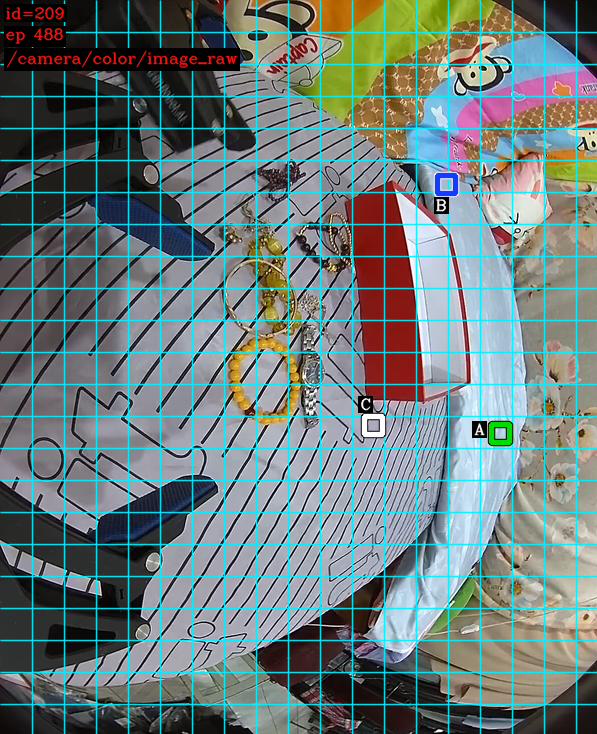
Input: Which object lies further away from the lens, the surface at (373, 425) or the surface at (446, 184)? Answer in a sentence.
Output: The surface at (446, 184) is deeper.
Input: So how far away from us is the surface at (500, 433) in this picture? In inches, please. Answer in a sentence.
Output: That's 27.2 in.
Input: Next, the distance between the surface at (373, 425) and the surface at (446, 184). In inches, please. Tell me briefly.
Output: ~22.6 in
